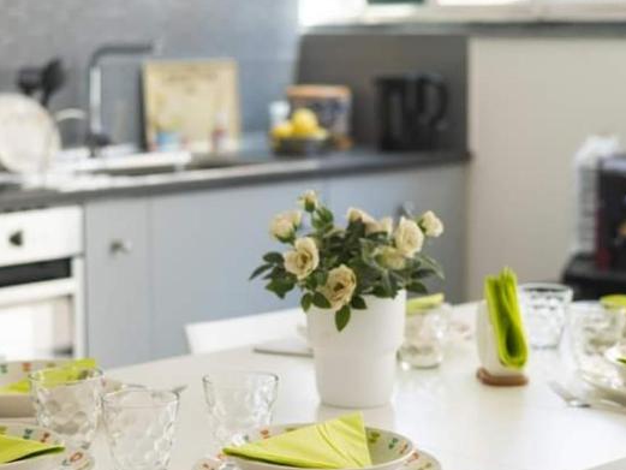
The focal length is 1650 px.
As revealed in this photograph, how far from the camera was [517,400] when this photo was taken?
8.04ft

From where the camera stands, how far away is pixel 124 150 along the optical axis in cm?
492

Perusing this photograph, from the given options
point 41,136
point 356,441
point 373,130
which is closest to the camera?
point 356,441

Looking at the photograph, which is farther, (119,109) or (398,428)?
(119,109)

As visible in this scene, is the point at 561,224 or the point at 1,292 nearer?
the point at 1,292

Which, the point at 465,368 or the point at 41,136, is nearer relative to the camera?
the point at 465,368

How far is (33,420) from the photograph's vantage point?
7.33ft

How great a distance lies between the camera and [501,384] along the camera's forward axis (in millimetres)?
2547

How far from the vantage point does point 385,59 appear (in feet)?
17.3

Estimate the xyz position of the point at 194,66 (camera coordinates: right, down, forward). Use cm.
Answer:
(-37, -52, 510)

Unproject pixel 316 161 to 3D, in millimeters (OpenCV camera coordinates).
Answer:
(10, -204, 4621)

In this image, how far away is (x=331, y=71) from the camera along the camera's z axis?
5.42 m

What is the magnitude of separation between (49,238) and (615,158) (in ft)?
4.97

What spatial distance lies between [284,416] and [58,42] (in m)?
2.56

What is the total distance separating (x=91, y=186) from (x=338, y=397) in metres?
1.69

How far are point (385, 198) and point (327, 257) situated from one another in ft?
8.09

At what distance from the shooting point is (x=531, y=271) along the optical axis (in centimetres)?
497

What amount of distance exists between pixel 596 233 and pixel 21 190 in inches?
59.9

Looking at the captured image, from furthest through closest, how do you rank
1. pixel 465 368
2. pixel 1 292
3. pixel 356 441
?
pixel 1 292
pixel 465 368
pixel 356 441

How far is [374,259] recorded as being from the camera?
2320 millimetres

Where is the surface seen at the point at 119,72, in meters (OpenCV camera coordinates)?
(-0.57, -0.48, 4.91)

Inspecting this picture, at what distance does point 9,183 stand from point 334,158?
113 centimetres

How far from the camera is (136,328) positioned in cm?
410
